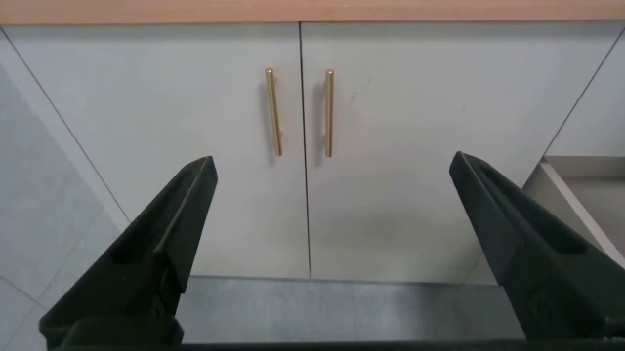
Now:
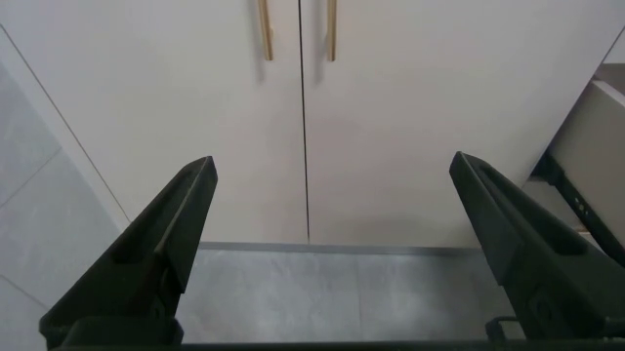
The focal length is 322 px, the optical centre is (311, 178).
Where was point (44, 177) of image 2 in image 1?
[89, 232]
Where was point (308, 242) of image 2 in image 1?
[309, 276]
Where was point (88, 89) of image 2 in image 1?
[129, 166]
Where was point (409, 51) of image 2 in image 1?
[391, 146]
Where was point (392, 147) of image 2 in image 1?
[379, 210]
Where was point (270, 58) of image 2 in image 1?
[279, 154]
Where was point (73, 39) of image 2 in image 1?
[122, 134]
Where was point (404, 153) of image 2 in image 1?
[390, 214]
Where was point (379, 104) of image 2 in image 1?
[368, 181]
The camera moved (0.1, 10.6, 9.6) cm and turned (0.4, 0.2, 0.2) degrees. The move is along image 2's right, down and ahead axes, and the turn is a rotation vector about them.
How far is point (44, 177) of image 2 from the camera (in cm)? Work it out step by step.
Same point in image 1: (89, 232)
Lens distortion: small
With the camera's turn undone = (89, 232) rotated by (-0.4, -0.2, -0.2) degrees = (87, 235)
Shift in y = 235 - 177 = 58 px
Pixels from centre = 235 - 178 = 57 px
Depth = (focal length · move down - pixels from centre · move ahead) / shift = (322 · 10.6 - 57 · 9.6) / 58 = (3413.2 - 547.2) / 58 = 2866 / 58 = 49.4 cm
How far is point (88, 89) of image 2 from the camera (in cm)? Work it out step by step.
Same point in image 1: (129, 166)
Lens distortion: small
With the camera's turn undone = (129, 166) rotated by (-0.4, -0.2, -0.2) degrees = (128, 169)
Shift in y = 169 - 89 = 80 px
Pixels from centre = 169 - 178 = -9 px
Depth = (focal length · move down - pixels from centre · move ahead) / shift = (322 · 10.6 - (-9) · 9.6) / 80 = (3413.2 - (-86.4)) / 80 = 3499.6 / 80 = 43.7 cm
